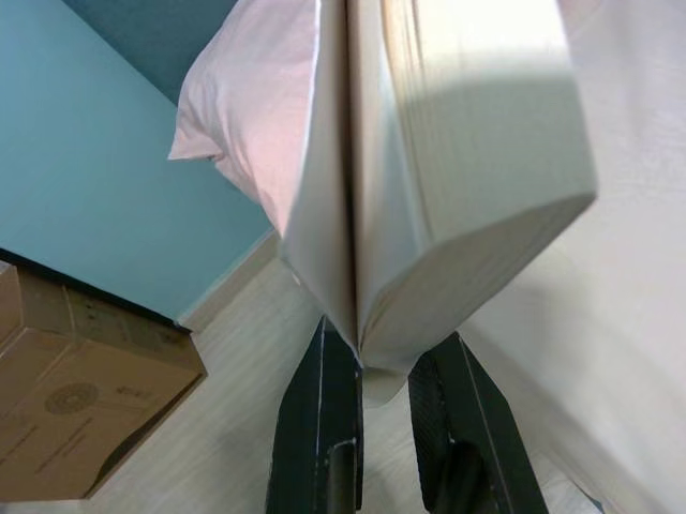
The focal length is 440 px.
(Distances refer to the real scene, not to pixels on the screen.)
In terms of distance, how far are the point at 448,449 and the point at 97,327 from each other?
955 mm

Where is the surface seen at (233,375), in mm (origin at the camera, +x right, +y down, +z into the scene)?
(-262, 289, 1026)

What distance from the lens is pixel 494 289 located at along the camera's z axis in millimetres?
61

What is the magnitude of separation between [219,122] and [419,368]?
52.5 cm

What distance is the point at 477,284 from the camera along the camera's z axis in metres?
0.06

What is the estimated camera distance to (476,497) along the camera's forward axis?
65 mm

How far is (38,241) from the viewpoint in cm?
81.2

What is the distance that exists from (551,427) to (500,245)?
0.31 metres

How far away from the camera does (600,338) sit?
29.4 cm

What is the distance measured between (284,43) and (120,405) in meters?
0.84

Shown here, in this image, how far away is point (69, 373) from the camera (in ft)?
2.72

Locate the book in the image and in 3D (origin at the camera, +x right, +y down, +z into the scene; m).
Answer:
(450, 161), at (0.012, -0.010, 0.049)

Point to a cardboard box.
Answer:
[75,407]

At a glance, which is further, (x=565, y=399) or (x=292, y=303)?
(x=292, y=303)

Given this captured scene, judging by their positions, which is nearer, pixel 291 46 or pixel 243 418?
pixel 291 46

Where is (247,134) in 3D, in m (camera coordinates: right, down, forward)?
(-0.109, -0.133, 0.486)

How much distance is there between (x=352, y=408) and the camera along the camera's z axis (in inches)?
2.69

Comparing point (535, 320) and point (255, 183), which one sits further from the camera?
point (255, 183)

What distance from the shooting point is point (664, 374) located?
0.877 feet
